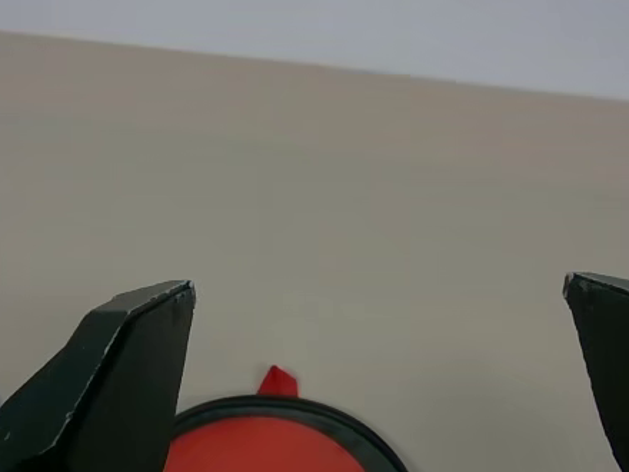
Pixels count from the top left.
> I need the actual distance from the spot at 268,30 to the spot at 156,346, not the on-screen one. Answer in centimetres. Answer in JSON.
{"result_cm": 60.6}
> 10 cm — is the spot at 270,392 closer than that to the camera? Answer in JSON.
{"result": false}
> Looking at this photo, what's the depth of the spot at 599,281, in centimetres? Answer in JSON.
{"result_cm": 9.1}
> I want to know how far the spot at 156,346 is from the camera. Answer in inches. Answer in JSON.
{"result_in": 3.3}
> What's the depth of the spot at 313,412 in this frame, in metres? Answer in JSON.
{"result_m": 0.261}
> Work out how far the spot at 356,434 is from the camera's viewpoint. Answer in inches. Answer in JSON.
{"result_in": 9.9}
